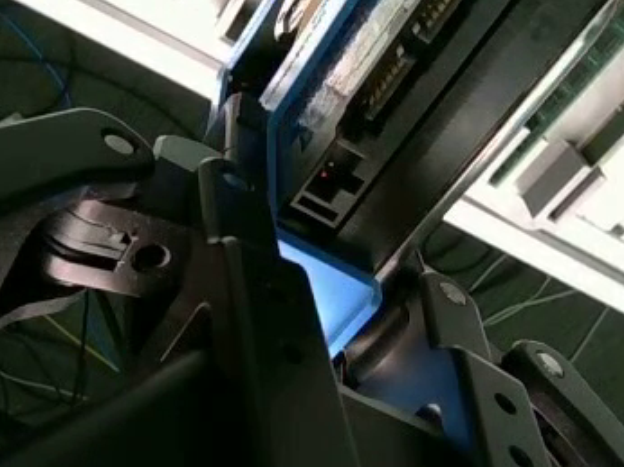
Can you tell if the spot at pixel 146,276 is closer to the camera than the spot at pixel 150,127?
a. No
b. Yes
b
Camera distance of the spot at pixel 419,220?
a. 13.6cm
b. 20.8cm
a
Could you estimate how far the spot at pixel 610,446 is from the camera?
a. 11.0cm
b. 18.4cm
a
What is the Euclidean distance between the spot at pixel 146,276 and the spot at pixel 329,238?
a. 2.3cm
b. 6.5cm
c. 10.9cm
d. 3.8cm
d
is the spot at pixel 329,238 further away than 9cm from cam
a. Yes
b. No
a
From the camera's point of view, which is nearer: the spot at pixel 534,74 or the spot at pixel 388,412?
a. the spot at pixel 388,412
b. the spot at pixel 534,74
a
Measure the spot at pixel 388,412 to the spot at pixel 534,74, straight line.
a. 3.2cm
b. 6.3cm
b
